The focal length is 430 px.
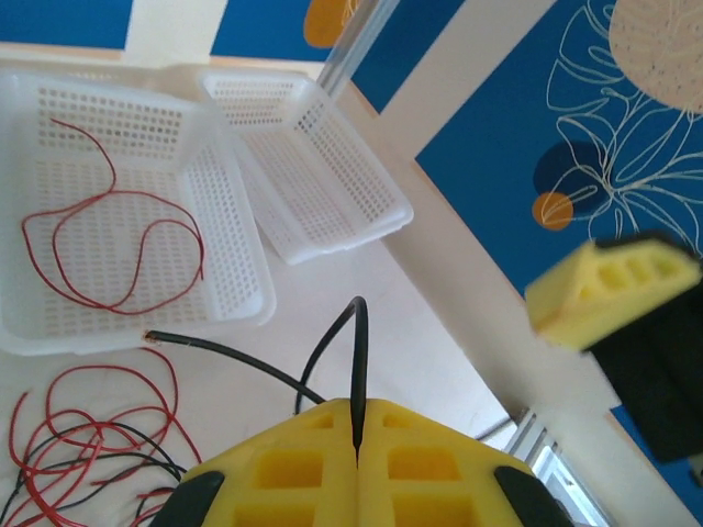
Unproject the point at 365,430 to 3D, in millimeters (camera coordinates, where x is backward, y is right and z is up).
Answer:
(-76, 2, -30)

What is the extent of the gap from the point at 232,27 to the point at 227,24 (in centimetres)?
1.0

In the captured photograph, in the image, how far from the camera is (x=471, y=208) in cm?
75.5

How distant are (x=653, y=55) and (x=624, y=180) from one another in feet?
0.518

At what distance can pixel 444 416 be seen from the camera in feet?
2.209

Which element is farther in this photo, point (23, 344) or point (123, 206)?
point (123, 206)

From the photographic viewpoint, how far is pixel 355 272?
74.1cm

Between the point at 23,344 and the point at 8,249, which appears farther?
the point at 8,249

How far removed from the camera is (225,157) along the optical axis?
1.908ft

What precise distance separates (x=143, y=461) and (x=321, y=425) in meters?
0.443

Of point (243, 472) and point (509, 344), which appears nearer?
point (243, 472)

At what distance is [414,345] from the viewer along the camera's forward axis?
0.724 meters

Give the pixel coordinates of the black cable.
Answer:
(357,329)

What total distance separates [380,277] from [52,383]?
49.8cm

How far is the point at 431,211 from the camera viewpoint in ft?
2.657

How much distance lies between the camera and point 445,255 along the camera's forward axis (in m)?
0.817

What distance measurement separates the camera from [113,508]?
1.317 feet

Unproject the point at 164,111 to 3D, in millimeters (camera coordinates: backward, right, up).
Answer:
(-585, -256, 206)
